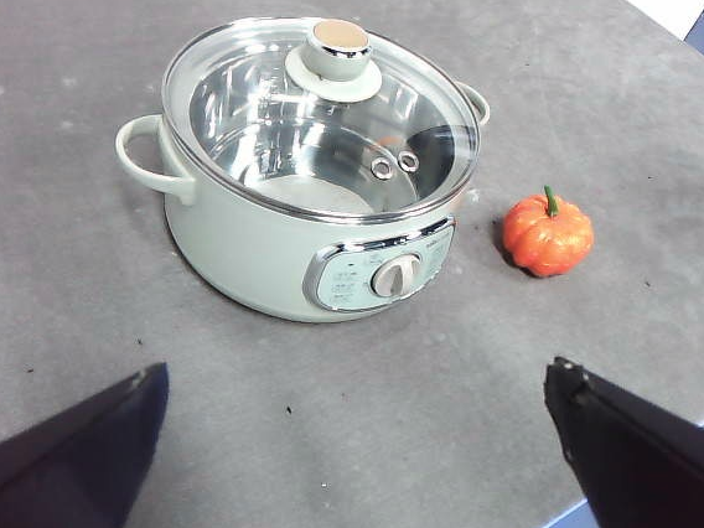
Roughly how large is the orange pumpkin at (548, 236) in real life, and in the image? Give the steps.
Real size ≈ 7.8 cm
Opposite edges: (516, 205), (575, 263)
Size in the image = √((575 − 516)² + (263 − 205)²) = 83 px
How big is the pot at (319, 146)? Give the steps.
Real size ≈ 23.3 cm
Opposite edges: (162, 94), (450, 238)
Size in the image = √((450 − 162)² + (238 − 94)²) = 322 px
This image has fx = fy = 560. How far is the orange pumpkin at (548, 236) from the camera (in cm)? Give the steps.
Depth = focal length × real size / size in the image = 560 × 7.8 / 83 = 52.6 cm
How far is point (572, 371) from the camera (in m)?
0.12
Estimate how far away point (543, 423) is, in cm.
45.5
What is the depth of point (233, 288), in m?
0.43
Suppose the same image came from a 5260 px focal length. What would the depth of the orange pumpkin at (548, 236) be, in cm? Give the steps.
Depth = focal length × real size / size in the image = 5260 × 7.8 / 83 = 494.3 cm
